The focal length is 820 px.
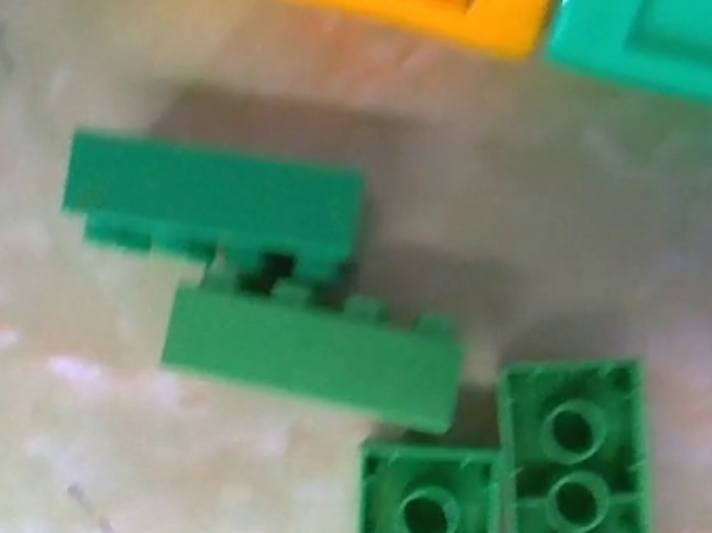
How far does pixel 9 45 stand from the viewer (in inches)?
8.70

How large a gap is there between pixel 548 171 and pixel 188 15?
0.100 m

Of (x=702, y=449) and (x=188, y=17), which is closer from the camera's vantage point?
(x=702, y=449)

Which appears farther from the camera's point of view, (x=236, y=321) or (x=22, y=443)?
(x=22, y=443)

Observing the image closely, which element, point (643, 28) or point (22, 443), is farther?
point (22, 443)

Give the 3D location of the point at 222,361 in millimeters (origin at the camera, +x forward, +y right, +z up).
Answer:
(177, -28, -20)

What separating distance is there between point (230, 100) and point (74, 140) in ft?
0.145

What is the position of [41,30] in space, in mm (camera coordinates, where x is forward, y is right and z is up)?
(220, -80, 60)

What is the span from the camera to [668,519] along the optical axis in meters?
0.194

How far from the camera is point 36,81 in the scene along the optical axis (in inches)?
8.64

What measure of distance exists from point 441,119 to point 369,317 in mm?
60

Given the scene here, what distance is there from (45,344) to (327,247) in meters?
0.085

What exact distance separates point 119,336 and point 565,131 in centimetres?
12.4

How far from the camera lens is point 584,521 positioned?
0.581ft

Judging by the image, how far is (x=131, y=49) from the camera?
21.8 centimetres

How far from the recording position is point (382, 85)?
0.211m

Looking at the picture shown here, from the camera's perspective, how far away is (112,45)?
8.60 inches

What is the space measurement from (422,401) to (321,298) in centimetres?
3.4

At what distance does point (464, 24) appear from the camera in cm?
17.6

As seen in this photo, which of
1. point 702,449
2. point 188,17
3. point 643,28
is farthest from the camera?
point 188,17

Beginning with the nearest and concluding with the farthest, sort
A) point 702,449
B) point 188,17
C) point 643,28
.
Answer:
1. point 643,28
2. point 702,449
3. point 188,17

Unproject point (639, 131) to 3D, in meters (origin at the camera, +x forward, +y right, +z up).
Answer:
(0.204, 0.071, 0.034)

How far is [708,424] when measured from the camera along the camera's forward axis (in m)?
0.196
